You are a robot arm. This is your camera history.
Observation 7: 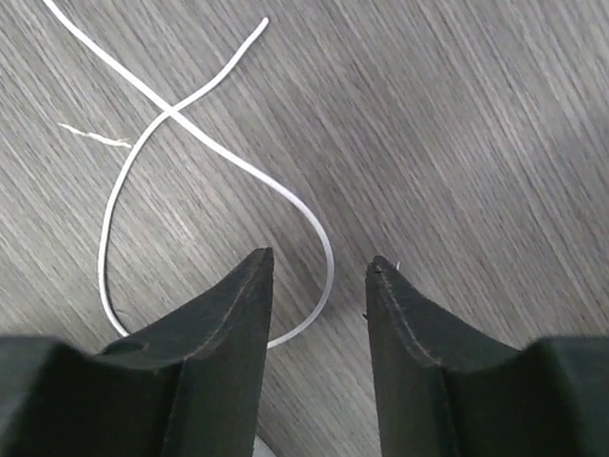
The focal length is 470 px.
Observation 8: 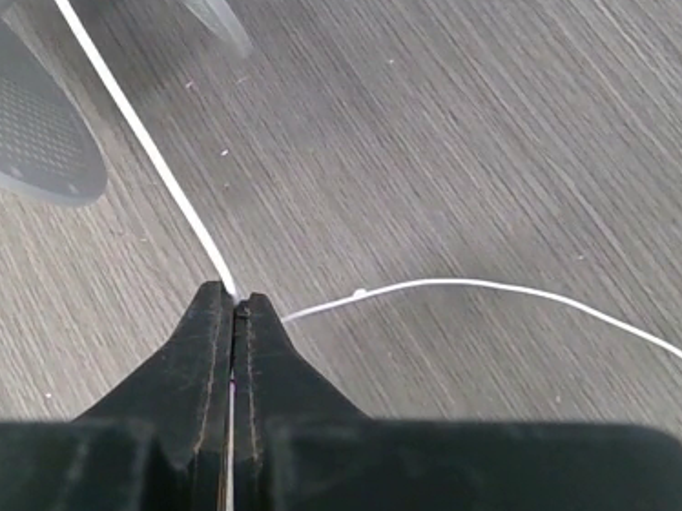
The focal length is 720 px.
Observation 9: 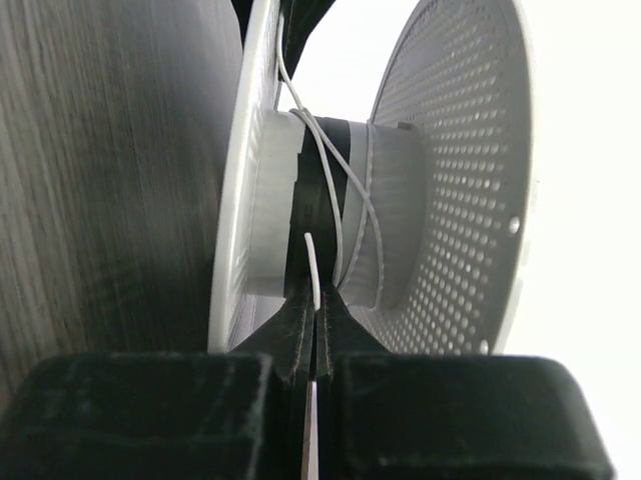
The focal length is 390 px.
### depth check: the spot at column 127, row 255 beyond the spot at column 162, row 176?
no

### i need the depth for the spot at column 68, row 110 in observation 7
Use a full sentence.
The spot at column 68, row 110 in observation 7 lies at roughly 15.5 cm from the camera.

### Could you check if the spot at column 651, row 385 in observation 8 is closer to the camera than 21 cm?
no

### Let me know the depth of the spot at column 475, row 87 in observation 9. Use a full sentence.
Measured from the camera, the spot at column 475, row 87 in observation 9 is 11.1 cm away.

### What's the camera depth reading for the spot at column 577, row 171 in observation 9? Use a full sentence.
From the lens, the spot at column 577, row 171 in observation 9 is about 38.5 cm away.

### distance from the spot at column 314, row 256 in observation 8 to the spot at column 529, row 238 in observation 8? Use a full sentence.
The spot at column 314, row 256 in observation 8 and the spot at column 529, row 238 in observation 8 sit about 8.3 cm from each other.

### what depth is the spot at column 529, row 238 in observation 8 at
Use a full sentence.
Along the camera's viewing axis, the spot at column 529, row 238 in observation 8 is 28.5 cm out.

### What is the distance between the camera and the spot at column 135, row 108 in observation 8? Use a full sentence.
The spot at column 135, row 108 in observation 8 appears at a camera distance of 29.8 cm.

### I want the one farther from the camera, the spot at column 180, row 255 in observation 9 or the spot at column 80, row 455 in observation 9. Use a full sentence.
Of the spot at column 180, row 255 in observation 9 and the spot at column 80, row 455 in observation 9, the more remote from the camera is the spot at column 180, row 255 in observation 9.

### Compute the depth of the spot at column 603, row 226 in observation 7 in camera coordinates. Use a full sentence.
The estimated depth of the spot at column 603, row 226 in observation 7 from the camera is 17.0 cm.

